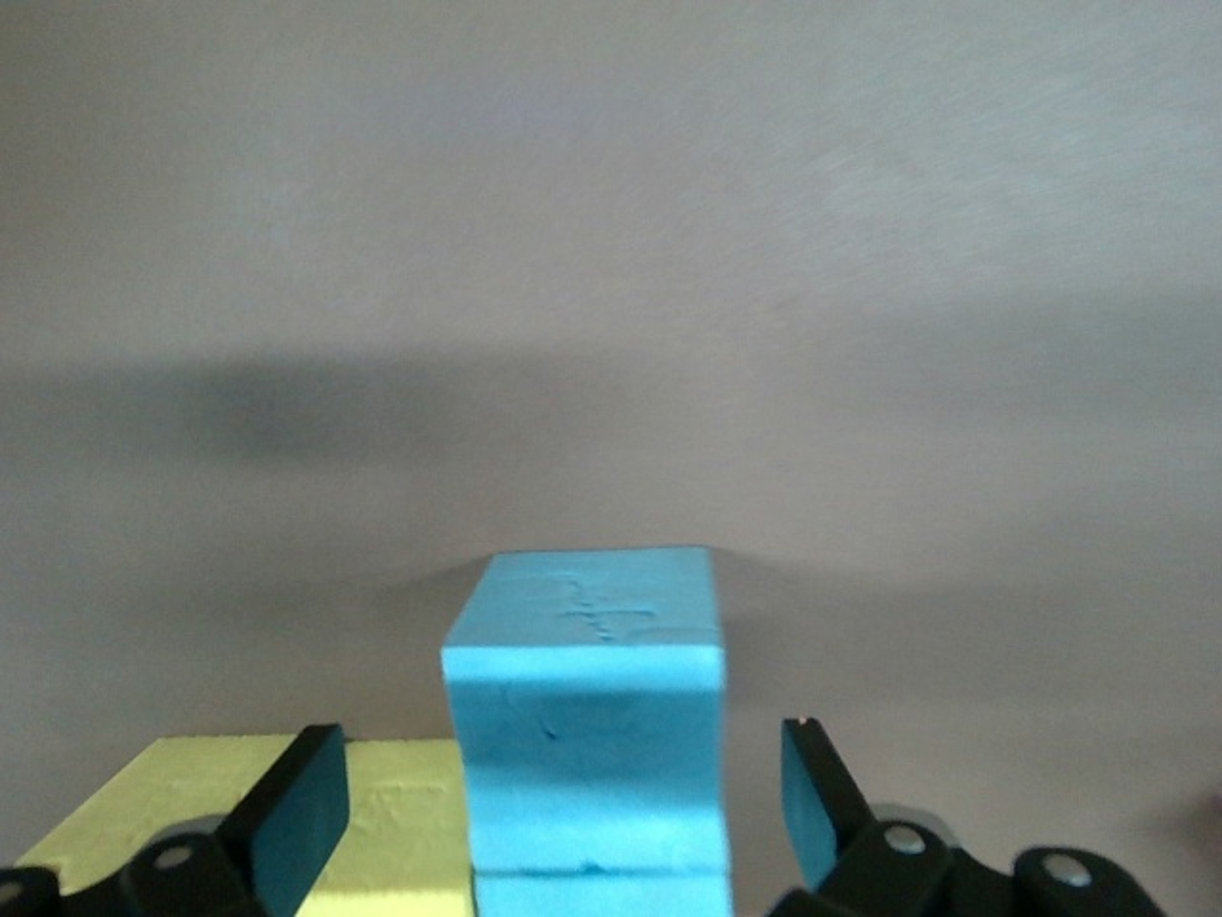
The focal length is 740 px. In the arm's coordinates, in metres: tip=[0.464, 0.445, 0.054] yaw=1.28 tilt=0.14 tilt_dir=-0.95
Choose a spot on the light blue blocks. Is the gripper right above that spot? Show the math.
Light blue blocks: pixel (587, 736)
Spot straight below the gripper: (567, 726)
Gap right in the picture ≈ 0.004 m
Gap up in the picture ≈ -0.002 m
Picture right, in the arm's axes = (cos(yaw), sin(yaw)) = (cos(1.28), sin(1.28)) = (0.287, 0.958)
Picture up, in the arm's axes = (-sin(yaw), cos(yaw)) = (-0.958, 0.287)
Move = gap right × picture right + gap up × picture up = 0.004 × (0.287, 0.958) + (-0.002) × (-0.958, 0.287) = (0.003, 0.003) m
Goal = tip + move = (0.464, 0.445) + (0.003, 0.003) = (0.467, 0.448) m
Length of the move = √(0.003² + 0.003²) = 0.004 m
Lined up (within 0.02 m)? 0.004 < 0.02, so yes
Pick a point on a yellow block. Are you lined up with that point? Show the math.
Yellow block: pixel (380, 831)
Spot straight below the gripper: (567, 726)
Gap right in the picture ≈ -0.055 m
Gap up in the picture ≈ -0.046 m
Picture right, in the arm's axes = (cos(yaw), sin(yaw)) = (cos(1.28), sin(1.28)) = (0.287, 0.958)
Picture up, in the arm's axes = (-sin(yaw), cos(yaw)) = (-0.958, 0.287)
Move = gap right × picture right + gap up × picture up = -0.055 × (0.287, 0.958) + (-0.046) × (-0.958, 0.287) = (0.028, -0.066) m
Goal = tip + move = (0.464, 0.445) + (0.028, -0.066) = (0.492, 0.379) m
Length of the move = √(0.028² + (-0.066)²) = 0.072 m
Lined up (within 0.02 m)? 0.072 ≥ 0.02, so no
